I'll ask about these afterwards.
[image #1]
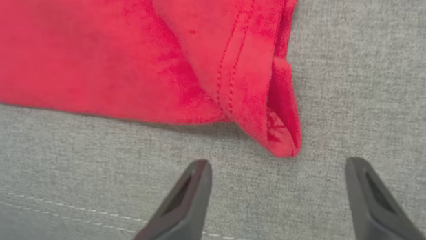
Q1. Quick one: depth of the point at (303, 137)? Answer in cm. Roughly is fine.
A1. roughly 12 cm

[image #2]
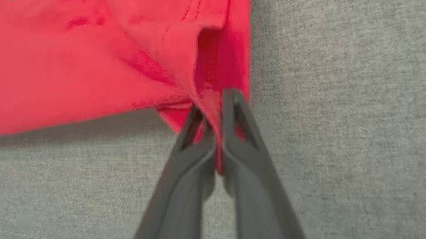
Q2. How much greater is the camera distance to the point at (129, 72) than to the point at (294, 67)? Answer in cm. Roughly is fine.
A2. roughly 2 cm

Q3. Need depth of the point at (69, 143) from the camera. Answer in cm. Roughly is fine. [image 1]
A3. roughly 17 cm

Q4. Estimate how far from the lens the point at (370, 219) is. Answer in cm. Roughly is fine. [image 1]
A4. roughly 7 cm

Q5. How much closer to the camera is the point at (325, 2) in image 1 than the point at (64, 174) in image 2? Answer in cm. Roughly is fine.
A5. 5 cm

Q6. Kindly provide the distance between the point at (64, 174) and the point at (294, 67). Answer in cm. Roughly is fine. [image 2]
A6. roughly 13 cm

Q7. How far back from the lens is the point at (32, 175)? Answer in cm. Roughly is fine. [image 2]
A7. roughly 19 cm

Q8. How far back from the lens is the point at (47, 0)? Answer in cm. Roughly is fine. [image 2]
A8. roughly 18 cm

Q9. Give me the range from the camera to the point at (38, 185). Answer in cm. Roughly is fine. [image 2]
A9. roughly 19 cm

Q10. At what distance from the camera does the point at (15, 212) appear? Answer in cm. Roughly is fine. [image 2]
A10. roughly 21 cm

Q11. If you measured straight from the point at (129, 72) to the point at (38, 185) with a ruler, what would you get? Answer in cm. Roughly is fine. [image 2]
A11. roughly 10 cm

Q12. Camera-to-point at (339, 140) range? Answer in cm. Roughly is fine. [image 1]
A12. roughly 12 cm

